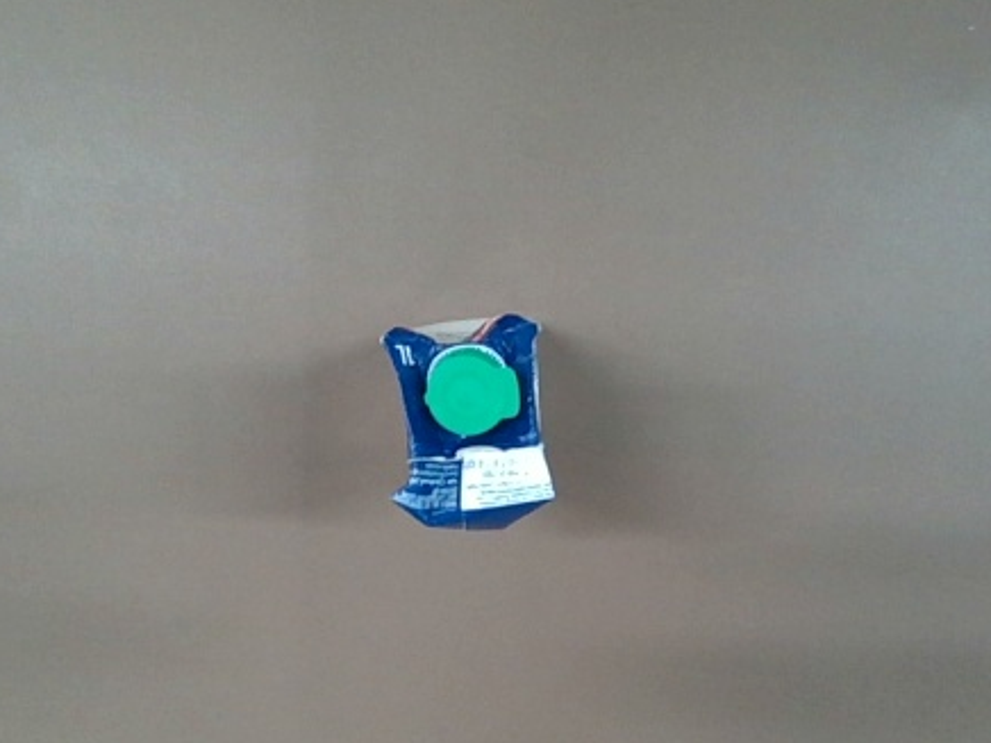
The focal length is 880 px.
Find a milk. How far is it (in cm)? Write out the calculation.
Location: (471, 426)
Opposite edges: (410, 430), (537, 418)
Apparent size = sqrt((537 - 410)**2 + (430 - 418)**2) = 128 px
Real size ~ 4.8 cm
Distance from the camera = focal length * real size / apparent size = 880 * 4.8 / 128 = 33.0 cm
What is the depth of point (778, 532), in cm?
52.7
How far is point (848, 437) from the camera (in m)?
0.51
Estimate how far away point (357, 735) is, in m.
0.57
